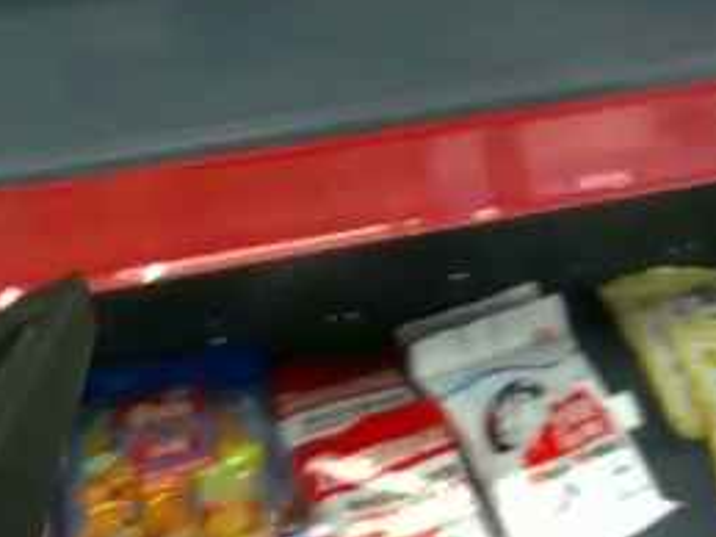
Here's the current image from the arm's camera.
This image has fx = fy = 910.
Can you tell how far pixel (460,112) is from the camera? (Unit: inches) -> Maybe 13.7 inches.
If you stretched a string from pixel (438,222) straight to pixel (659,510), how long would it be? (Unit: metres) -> Around 0.425 metres.
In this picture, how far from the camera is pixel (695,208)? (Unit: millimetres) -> 840 millimetres, roughly.
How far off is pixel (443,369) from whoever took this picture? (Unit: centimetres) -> Roughly 72.0 centimetres from the viewpoint.
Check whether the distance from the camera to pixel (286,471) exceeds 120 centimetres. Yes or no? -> no
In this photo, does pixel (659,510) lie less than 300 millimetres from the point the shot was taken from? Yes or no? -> no
